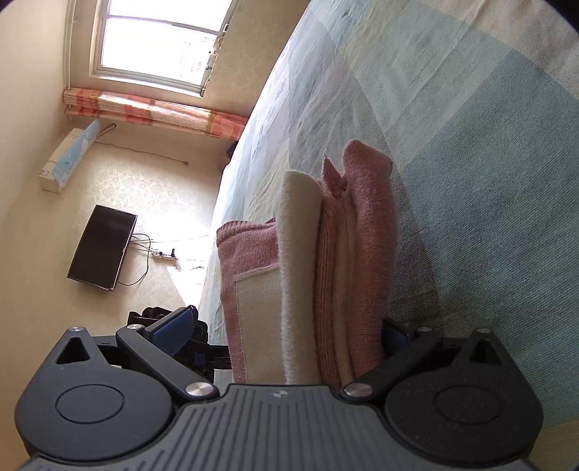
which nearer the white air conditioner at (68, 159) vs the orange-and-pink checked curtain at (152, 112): white air conditioner
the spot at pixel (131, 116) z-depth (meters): 2.44
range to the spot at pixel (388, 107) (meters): 0.27
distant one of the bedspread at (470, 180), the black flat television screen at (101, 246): black flat television screen
